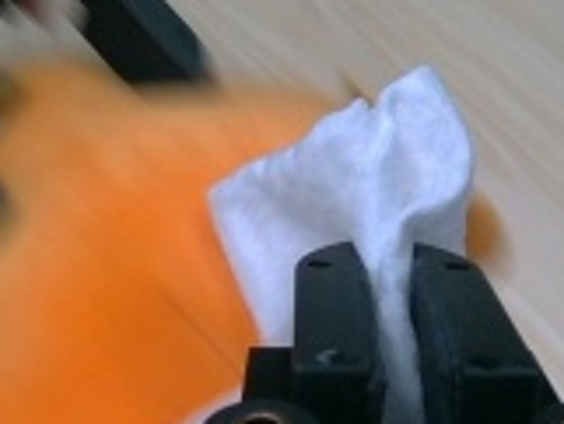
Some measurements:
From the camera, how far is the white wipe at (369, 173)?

11.6 centimeters

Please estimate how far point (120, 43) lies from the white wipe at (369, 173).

8.2 centimeters

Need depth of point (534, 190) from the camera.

24.3 centimeters

